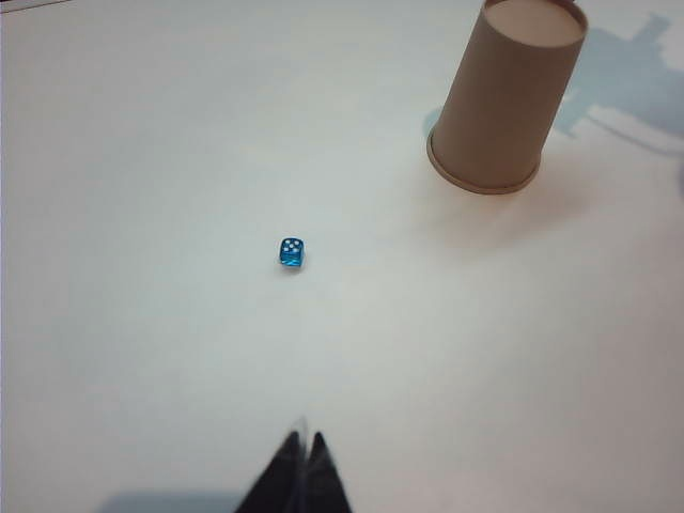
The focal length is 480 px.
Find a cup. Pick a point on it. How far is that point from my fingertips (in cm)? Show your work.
Where the fingertips would meet: at (303, 452), depth ≈ 9.5 cm
Cup: at (504, 98), depth ≈ 24.9 cm
Ahead = object depth − fingertip depth = 24.9 − 9.5 = 15.4 cm
Right of the fingertips ≈ 8.8 cm
Down from the fingertips ≈ -11.9 cm
Distance = √(ahead² + right² + down²) = √(15.4² + 8.8² + (-11.9)²) = 21.4 cm
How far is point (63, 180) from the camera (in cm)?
28.8
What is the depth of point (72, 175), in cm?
29.0
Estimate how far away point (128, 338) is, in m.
0.237
